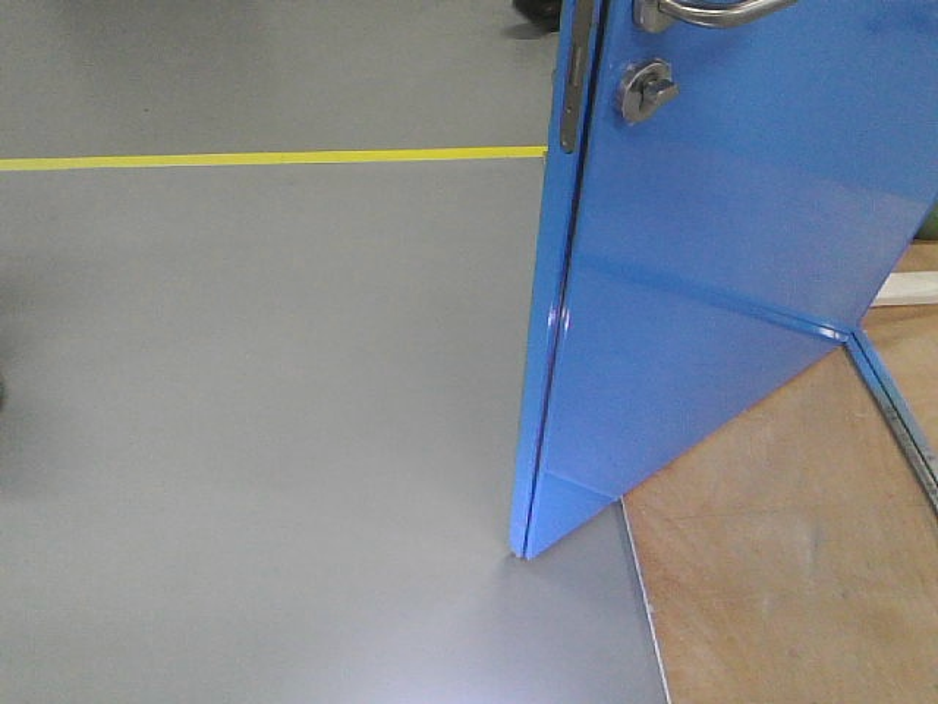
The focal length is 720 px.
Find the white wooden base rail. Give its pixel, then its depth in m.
(900, 288), 1.698 m
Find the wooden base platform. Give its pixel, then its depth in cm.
(792, 559), 132.1 cm
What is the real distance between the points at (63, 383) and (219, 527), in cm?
54.4
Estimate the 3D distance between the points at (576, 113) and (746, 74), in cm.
21.3
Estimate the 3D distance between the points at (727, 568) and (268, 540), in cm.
86.0
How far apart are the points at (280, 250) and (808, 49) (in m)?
1.428
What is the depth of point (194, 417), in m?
1.573
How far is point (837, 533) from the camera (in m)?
1.345
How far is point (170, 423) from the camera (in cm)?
157.0
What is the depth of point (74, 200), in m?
2.050
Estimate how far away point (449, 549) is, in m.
1.367
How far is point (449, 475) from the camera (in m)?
1.470
